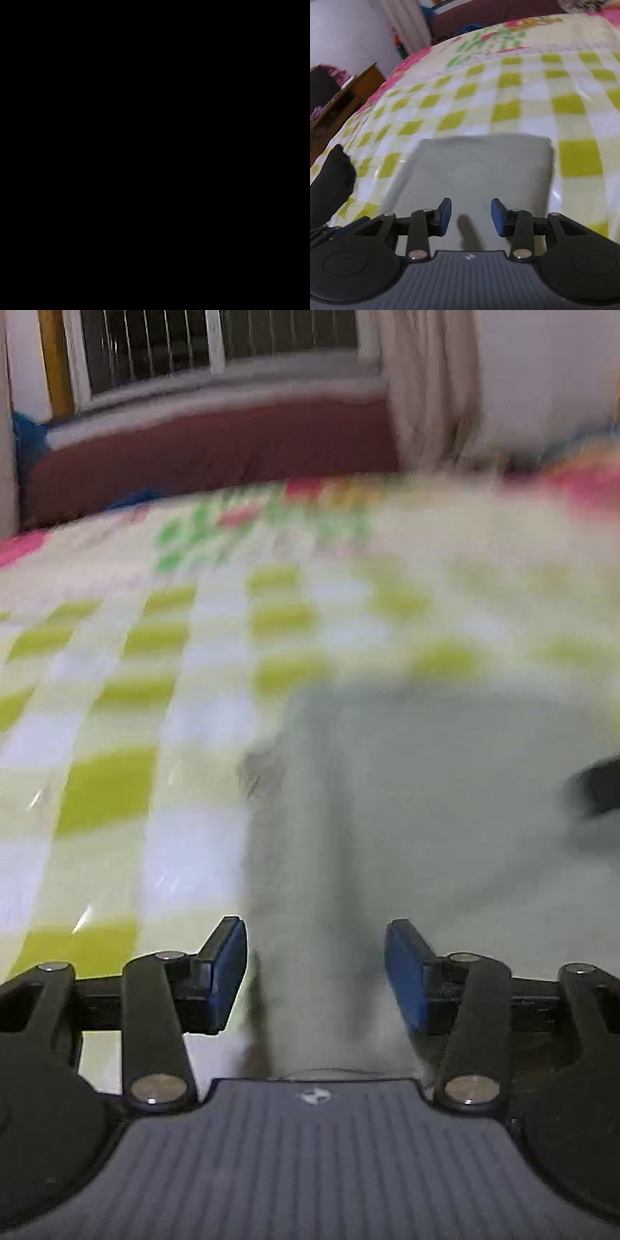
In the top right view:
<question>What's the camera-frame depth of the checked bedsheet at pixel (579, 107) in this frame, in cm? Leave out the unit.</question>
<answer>23.2</answer>
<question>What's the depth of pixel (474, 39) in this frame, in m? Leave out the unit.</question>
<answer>0.805</answer>
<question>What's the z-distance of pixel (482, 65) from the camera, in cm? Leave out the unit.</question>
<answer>47.3</answer>
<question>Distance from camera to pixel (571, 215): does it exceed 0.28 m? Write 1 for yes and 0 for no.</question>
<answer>0</answer>
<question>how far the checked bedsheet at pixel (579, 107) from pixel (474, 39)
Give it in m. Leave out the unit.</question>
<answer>0.799</answer>
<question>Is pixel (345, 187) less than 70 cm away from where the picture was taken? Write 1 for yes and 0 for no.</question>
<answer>1</answer>
